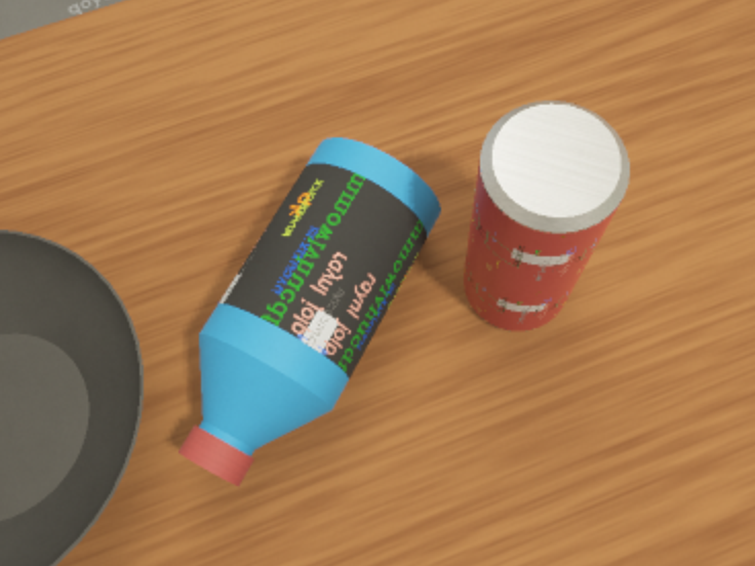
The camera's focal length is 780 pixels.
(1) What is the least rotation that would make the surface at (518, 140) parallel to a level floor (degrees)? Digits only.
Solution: 0
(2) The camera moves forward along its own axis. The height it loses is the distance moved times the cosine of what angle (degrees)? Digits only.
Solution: 19
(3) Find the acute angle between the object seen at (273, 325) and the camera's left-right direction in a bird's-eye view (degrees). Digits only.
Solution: 62
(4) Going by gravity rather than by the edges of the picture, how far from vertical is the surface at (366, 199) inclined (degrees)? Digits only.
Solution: 75
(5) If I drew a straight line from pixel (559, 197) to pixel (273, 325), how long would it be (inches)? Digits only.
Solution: 5.1
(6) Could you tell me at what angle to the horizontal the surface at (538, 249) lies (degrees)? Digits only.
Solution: 90
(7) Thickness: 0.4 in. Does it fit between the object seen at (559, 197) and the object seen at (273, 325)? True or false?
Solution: True
